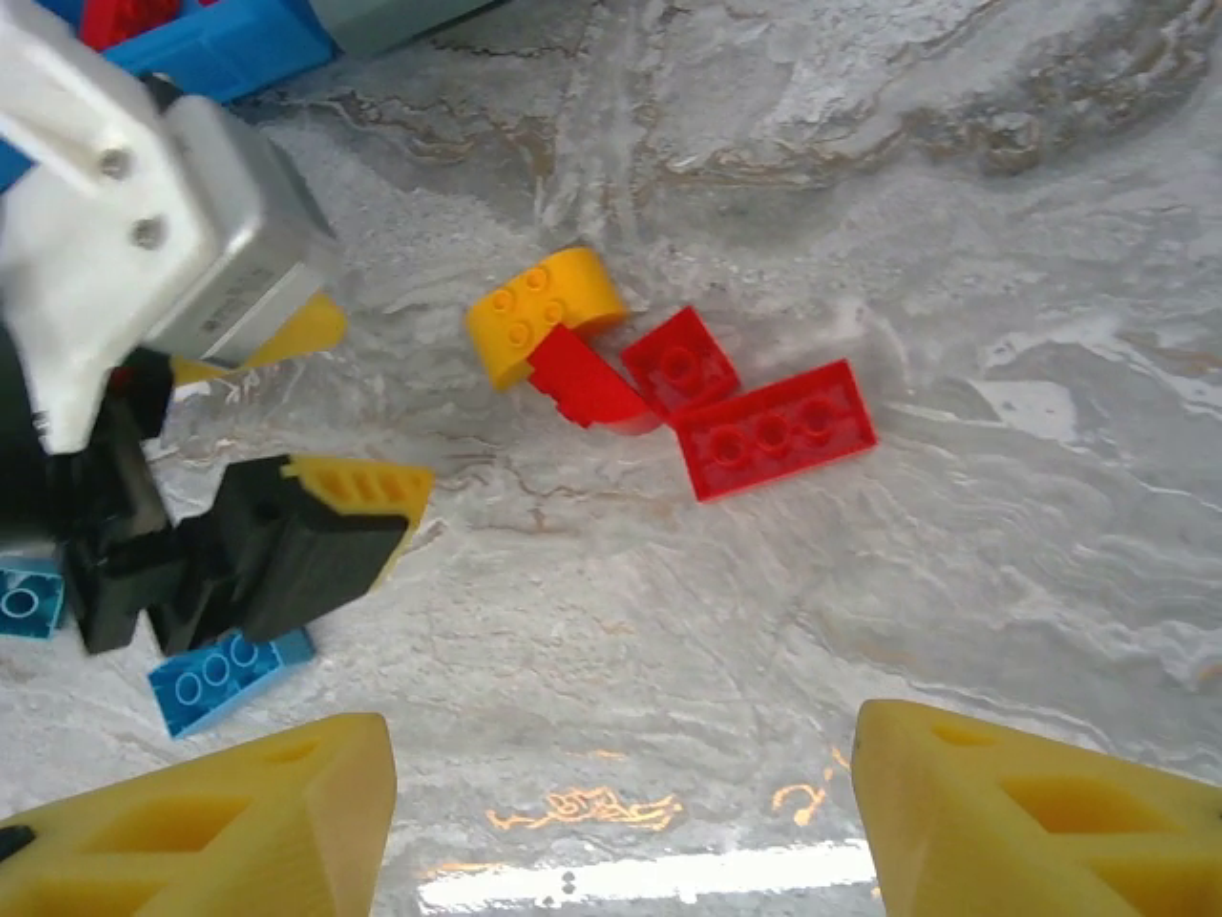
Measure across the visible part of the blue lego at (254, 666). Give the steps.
Physical span ≈ 6.9 cm
Edges: (160, 704), (312, 644)
Span in the image = √((312 − 160)² + (704 − 644)²) = 163 px
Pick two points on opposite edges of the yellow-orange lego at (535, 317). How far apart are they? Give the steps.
Physical span ≈ 6.0 cm
Edges: (478, 351), (608, 275)
Span in the image = √((608 − 478)² + (351 − 275)²) = 151 px
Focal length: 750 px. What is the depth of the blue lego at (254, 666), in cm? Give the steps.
Depth = focal length × physical span ÷ span in the image = 750 × 6.9 ÷ 163 = 31.7 cm
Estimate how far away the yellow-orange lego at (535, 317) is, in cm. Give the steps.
Depth = focal length × physical span ÷ span in the image = 750 × 6.0 ÷ 151 = 29.8 cm
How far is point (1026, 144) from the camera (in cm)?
26.7
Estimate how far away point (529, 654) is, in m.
0.295
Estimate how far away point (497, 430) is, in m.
0.310
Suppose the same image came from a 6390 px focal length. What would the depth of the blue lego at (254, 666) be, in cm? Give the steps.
Depth = focal length × physical span ÷ span in the image = 6390 × 6.9 ÷ 163 = 270.5 cm
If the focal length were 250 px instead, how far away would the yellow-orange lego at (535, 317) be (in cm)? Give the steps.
Depth = focal length × physical span ÷ span in the image = 250 × 6.0 ÷ 151 = 9.9 cm
